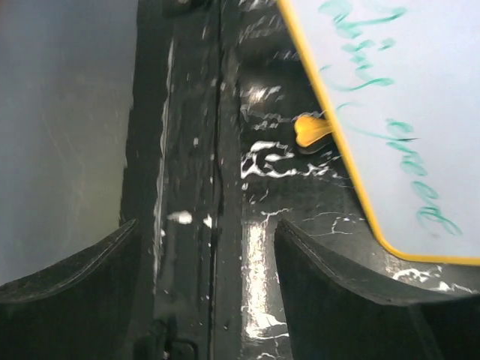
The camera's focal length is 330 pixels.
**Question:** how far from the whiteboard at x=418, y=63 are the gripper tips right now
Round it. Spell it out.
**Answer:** Eighteen centimetres.

